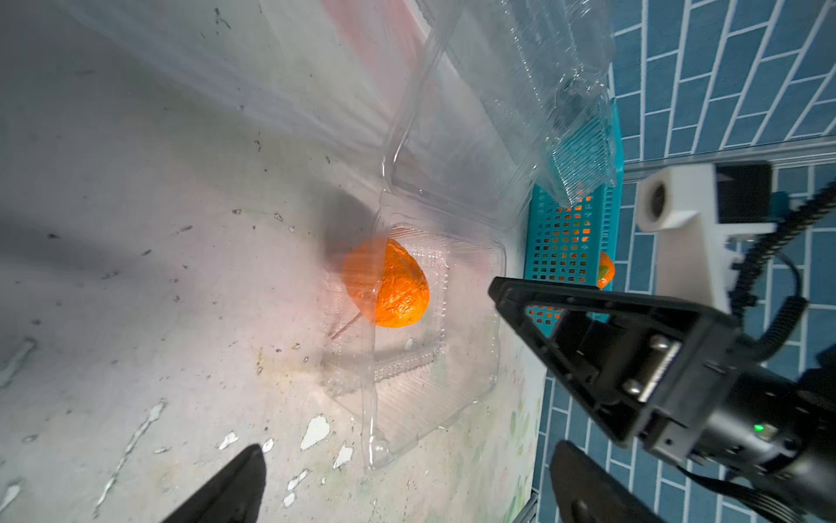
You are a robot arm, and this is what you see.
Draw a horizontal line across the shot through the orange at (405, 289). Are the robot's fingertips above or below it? below
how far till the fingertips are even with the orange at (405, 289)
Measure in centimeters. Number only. 8.5
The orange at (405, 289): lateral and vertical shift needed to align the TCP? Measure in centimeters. left 0.3 / up 0.6
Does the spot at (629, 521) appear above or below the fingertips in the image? below
